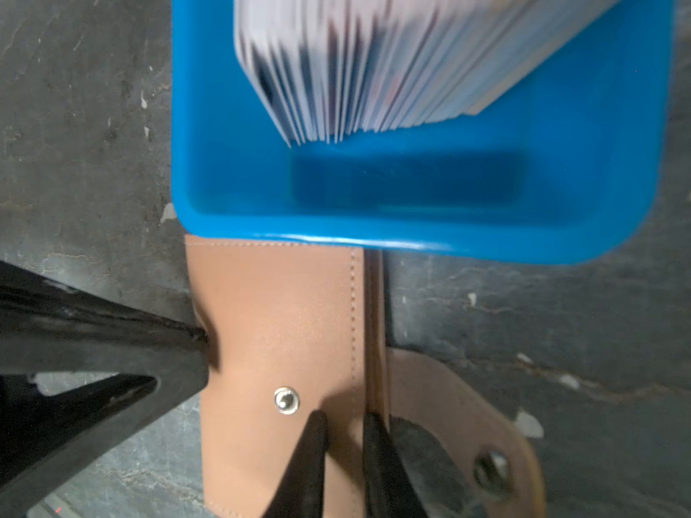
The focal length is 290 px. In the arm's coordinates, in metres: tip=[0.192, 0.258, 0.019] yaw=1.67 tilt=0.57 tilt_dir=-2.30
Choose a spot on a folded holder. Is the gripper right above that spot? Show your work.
Folded holder: pixel (273, 314)
Spot straight below the gripper: (351, 425)
Offset right in the image: about -0.028 m
Offset up in the image: about 0.033 m
Image right, in the arm's axes = (cos(yaw), sin(yaw)) = (cos(1.67), sin(1.67)) = (-0.099, 0.995)
Image up, in the arm's axes = (-sin(yaw), cos(yaw)) = (-0.995, -0.099)
Move = offset right * image right + offset up * image up = -0.028 * (-0.099, 0.995) + 0.033 * (-0.995, -0.099) = (-0.030, -0.031) m
Goal = tip + move = (0.192, 0.258) + (-0.030, -0.031) = (0.162, 0.227) m
Length of the move = sqrt((-0.030)^2 + (-0.031)^2) = 0.043 m
Lined up (within 0.02 m)? 0.043 >= 0.02, so no
